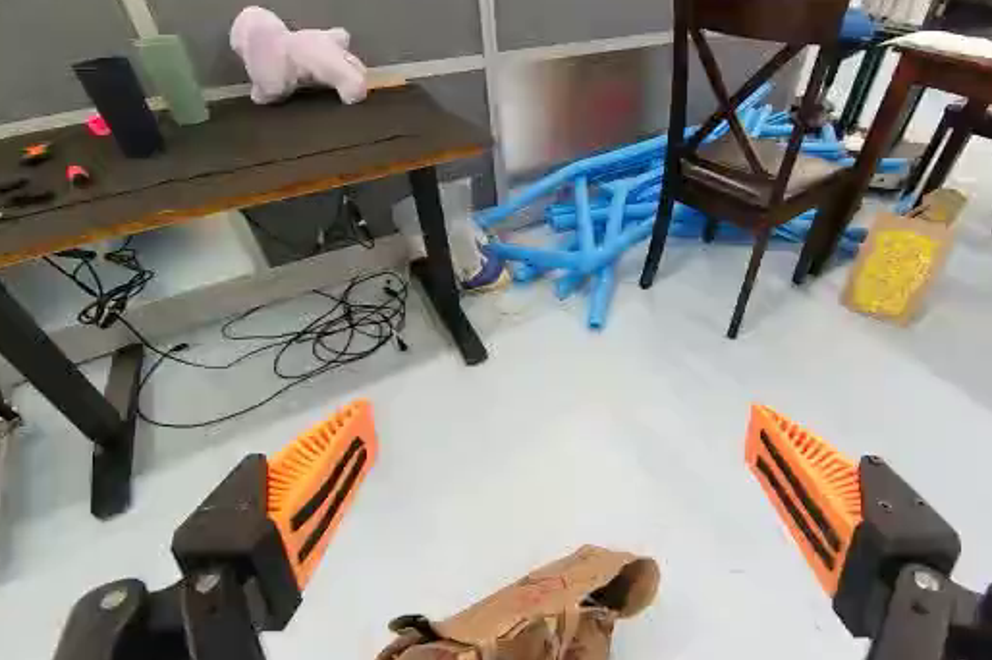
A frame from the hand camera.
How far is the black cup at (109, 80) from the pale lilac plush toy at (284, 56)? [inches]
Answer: 14.0 in.
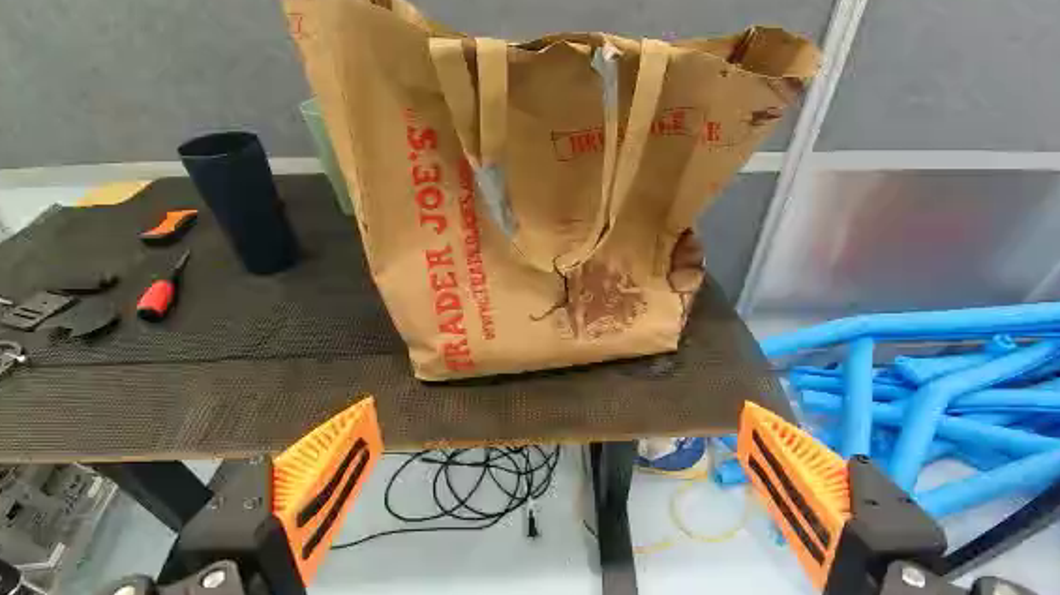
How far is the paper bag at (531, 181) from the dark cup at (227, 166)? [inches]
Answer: 15.0 in.
